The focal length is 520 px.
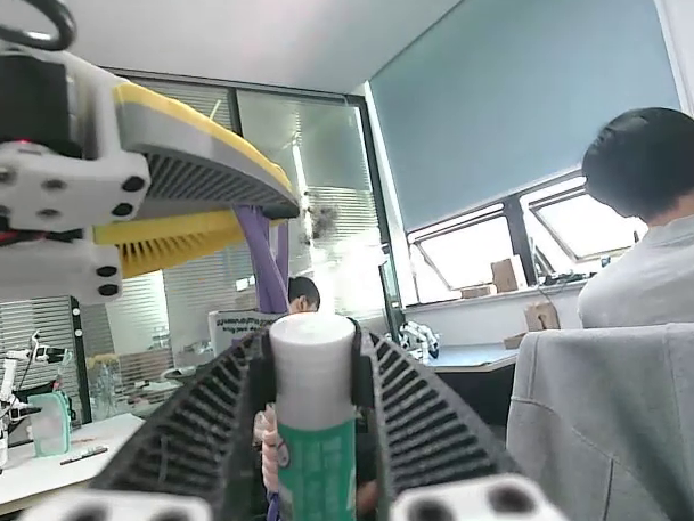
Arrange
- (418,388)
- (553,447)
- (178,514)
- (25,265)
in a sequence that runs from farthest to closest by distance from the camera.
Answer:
1. (553,447)
2. (25,265)
3. (418,388)
4. (178,514)

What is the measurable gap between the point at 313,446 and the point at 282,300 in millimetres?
78

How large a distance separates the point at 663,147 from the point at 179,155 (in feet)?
2.696

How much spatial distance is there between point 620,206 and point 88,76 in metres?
0.862

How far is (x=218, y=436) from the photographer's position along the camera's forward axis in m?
0.093

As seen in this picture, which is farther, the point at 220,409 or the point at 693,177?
the point at 693,177

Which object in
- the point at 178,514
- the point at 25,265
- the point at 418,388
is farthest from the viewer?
the point at 25,265

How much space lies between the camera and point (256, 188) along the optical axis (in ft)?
0.596

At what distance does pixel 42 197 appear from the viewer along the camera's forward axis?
138 millimetres

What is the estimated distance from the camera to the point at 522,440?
2.286 feet

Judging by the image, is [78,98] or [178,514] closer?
[178,514]

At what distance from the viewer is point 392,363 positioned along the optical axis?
11.5cm

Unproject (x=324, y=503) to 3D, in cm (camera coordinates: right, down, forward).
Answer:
(-0.6, 6.3, 13.6)

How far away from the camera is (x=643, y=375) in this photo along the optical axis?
570mm

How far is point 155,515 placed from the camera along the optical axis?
72 millimetres

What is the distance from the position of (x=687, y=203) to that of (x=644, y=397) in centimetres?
35.2

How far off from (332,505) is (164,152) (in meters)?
0.108

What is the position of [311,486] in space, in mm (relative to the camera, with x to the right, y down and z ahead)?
(-9, 58, 134)

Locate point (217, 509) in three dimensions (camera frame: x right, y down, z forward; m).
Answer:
(-0.020, 0.038, 0.079)

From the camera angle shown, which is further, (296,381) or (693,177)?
(693,177)

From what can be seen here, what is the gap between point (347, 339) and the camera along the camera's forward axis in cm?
12.7

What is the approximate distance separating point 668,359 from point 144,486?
0.598m

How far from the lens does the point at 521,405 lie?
70.4 cm
